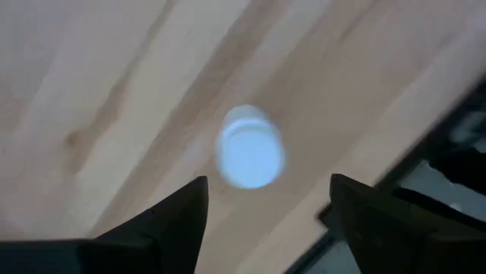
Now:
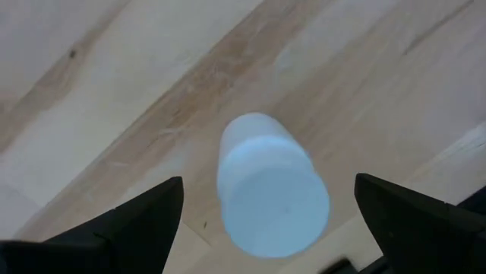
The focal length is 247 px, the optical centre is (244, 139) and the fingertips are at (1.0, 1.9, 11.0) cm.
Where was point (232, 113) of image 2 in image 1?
[227, 107]
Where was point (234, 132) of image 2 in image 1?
[228, 119]
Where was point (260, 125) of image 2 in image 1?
[244, 112]
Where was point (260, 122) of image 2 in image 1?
[244, 110]
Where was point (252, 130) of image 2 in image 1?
[238, 115]
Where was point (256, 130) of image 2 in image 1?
[240, 115]
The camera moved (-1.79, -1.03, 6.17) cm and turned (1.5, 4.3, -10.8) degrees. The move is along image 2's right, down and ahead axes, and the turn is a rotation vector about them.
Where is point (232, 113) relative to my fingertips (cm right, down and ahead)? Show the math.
Same point in image 1: (227, 107)
Lens distortion: small
With the camera's turn undone = (227, 107) rotated by (-1.5, -4.3, 10.8) degrees = (214, 109)
Shift in x = 214 − 232 = -18 px
Pixels from centre = 214 − 244 = -30 px
Depth = (focal length × move right − pixels from centre × move ahead) ÷ shift = (247 × (-1.79) − (-30) × 6.17) ÷ (-18) = (-442.13 − (-185.1)) ÷ (-18) = -257.03 ÷ (-18) = 14.3 cm
Right of the camera = (x − centre x) × depth ÷ focal length = (232 − 244) × 14.3 ÷ 247 = -0.7 cm
Down from the camera = (y − centre y) × depth ÷ focal length = (113 − 139) × 14.3 ÷ 247 = -1.5 cm
Offset = (right, down, depth) − fingertips = (-0.7, -1.5, 14.3) − (1.0, 1.9, 11.0) = (-1.7, -3.4, 3.3) cm
Would closing now pinch that exact spot? no
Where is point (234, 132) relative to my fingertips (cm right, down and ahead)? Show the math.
Same point in image 1: (228, 119)
Lens distortion: small
With the camera's turn undone = (228, 119) rotated by (-1.5, -4.3, 10.8) degrees = (213, 121)
Shift in x = 213 − 234 = -21 px
Pixels from centre = 213 − 244 = -31 px
Depth = (focal length × move right − pixels from centre × move ahead) ÷ shift = (247 × (-1.79) − (-31) × 6.17) ÷ (-21) = (-442.13 − (-191.27)) ÷ (-21) = -250.86 ÷ (-21) = 11.9 cm
Right of the camera = (x − centre x) × depth ÷ focal length = (234 − 244) × 11.9 ÷ 247 = -0.5 cm
Down from the camera = (y − centre y) × depth ÷ focal length = (132 − 139) × 11.9 ÷ 247 = -0.3 cm
Offset = (right, down, depth) − fingertips = (-0.5, -0.3, 11.9) − (1.0, 1.9, 11.0) = (-1.5, -2.2, 0.9) cm
Would closing now pinch that exact spot? no
